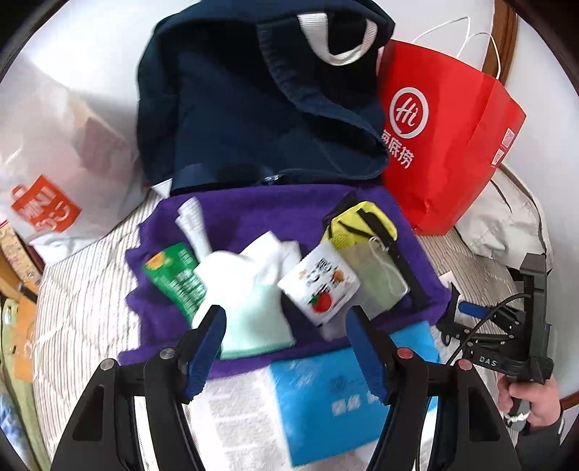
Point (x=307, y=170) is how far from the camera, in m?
~0.274 m.
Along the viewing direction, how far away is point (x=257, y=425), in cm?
~15.9 cm.
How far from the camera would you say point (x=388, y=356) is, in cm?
~7.1 cm.
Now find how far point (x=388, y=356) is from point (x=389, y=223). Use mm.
~240 mm.
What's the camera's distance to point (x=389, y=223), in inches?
~10.8 in.
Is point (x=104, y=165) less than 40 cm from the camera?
Yep.
